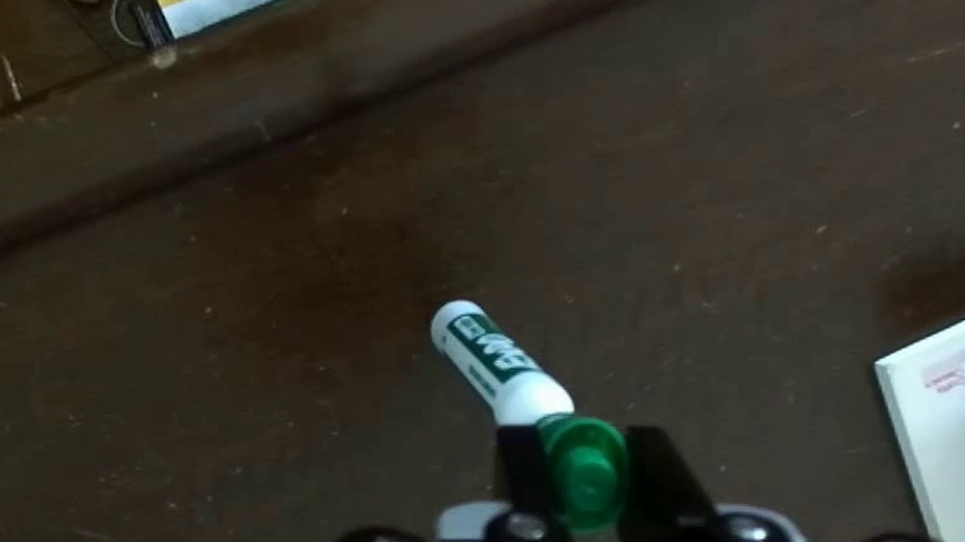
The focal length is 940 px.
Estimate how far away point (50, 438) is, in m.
0.291
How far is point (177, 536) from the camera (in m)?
0.302
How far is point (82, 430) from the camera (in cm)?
29.2
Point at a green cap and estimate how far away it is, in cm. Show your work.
Pixel: (589, 477)
Edge pixels: (576, 416), (604, 529)
Span in the image = √((604 - 576)² + (529 - 416)²) = 116 px
Real span ≈ 2.0 cm
Distance = focal length × real span / span in the image = 940 × 2.0 / 116 = 16.2 cm
